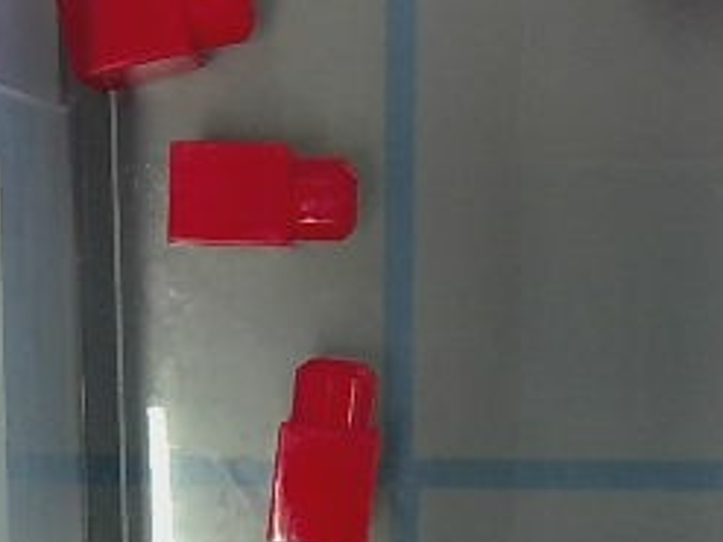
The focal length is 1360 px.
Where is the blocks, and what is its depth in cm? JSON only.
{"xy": [264, 194], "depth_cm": 41.0}
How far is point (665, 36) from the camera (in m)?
0.431
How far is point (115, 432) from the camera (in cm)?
45.4
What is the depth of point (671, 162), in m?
0.433
